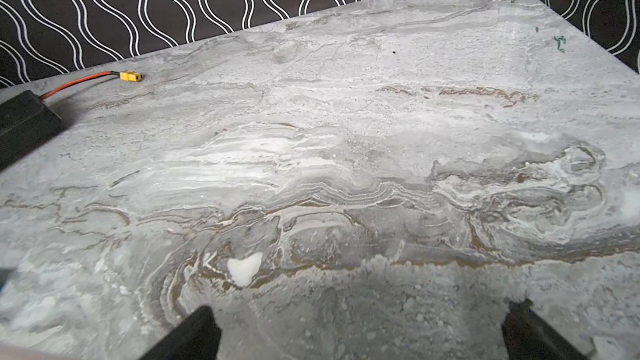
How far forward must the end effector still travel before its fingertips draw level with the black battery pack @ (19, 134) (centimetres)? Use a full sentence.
The remaining forward travel before the fingers are even with the black battery pack @ (19, 134) is 18.3 centimetres.

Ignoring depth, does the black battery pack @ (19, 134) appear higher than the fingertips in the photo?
Yes.

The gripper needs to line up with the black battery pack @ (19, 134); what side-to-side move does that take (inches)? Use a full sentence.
The off-center distance of the black battery pack @ (19, 134) from the gripper centerline is 12.5 inches left.

